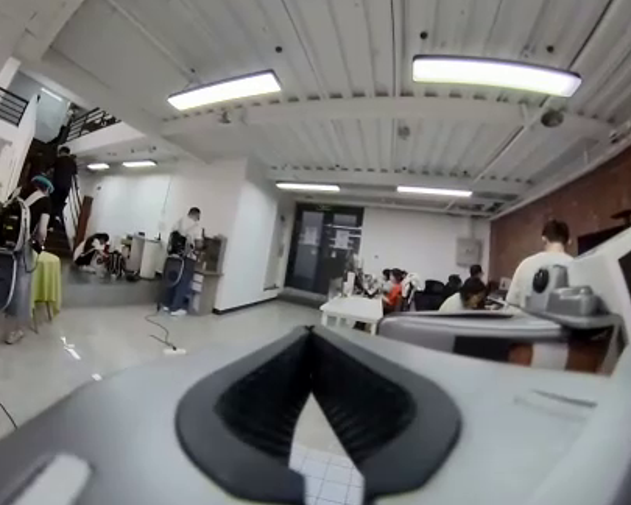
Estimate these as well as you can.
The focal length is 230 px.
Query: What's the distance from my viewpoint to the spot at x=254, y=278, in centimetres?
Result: 466.9 cm or so.
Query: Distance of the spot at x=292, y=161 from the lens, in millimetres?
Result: I'd estimate 4052 mm.
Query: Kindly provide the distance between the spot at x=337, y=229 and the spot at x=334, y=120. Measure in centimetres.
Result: 287.5 cm
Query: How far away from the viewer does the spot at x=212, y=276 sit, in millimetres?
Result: The spot at x=212, y=276 sits about 3643 mm away.
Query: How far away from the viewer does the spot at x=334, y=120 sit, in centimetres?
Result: Roughly 257.3 cm.
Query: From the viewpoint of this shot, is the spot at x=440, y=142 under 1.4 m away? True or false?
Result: False.
